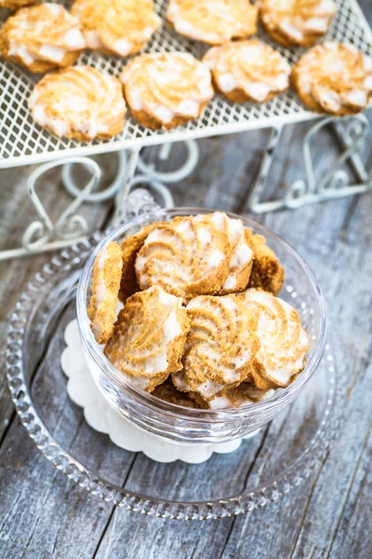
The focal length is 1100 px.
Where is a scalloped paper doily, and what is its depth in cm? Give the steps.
Location: (118, 421)
Edge pixels: (60, 363), (200, 462)
Size in the image = √((200 − 60)² + (462 − 363)²) = 171 px
Real size ≈ 8.6 cm
Distance from the camera = focal length × real size / size in the image = 1100 × 8.6 / 171 = 55.3 cm
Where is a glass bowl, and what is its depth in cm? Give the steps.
Location: (205, 418)
Edge pixels: (104, 394), (324, 303)
Size in the image = √((324 − 104)² + (394 − 303)²) = 238 px
Real size ≈ 11.1 cm
Distance from the camera = focal length × real size / size in the image = 1100 × 11.1 / 238 = 51.3 cm
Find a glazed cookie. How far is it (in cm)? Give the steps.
Location: (218, 346)
Edge pixels: (203, 399), (233, 294)
Size in the image = √((233 − 203)² + (399 − 294)²) = 109 px
Real size ≈ 4.9 cm
Distance from the camera = focal length × real size / size in the image = 1100 × 4.9 / 109 = 49.4 cm
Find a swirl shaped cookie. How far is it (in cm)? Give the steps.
Location: (149, 337)
Edge pixels: (136, 384), (163, 290)
Size in the image = √((163 − 136)² + (384 − 290)²) = 98 px
Real size ≈ 4.4 cm
Distance from the camera = focal length × real size / size in the image = 1100 × 4.4 / 98 = 49.4 cm
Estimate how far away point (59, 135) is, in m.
0.581
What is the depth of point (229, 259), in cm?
52.6
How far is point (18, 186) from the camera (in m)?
0.676
